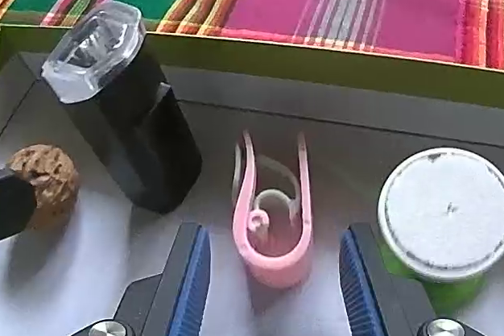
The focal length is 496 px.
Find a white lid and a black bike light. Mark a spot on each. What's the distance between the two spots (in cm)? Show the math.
White lid: pixel (446, 210), depth ≈ 11.1 cm
Black bike light: pixel (129, 114), depth ≈ 12.3 cm
Gap across the image ≈ 8.1 cm
Depth gap = 12.3 - 11.1 = 1.2 cm
Straight-line distance = sqrt(gap across the image^2 + depth gap^2) = sqrt(8.1^2 + 1.2^2) = 8.2 cm
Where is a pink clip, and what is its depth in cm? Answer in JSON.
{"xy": [273, 218], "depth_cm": 13.7}
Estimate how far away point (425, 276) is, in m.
0.103
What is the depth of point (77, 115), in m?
0.120
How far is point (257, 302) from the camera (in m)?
0.137
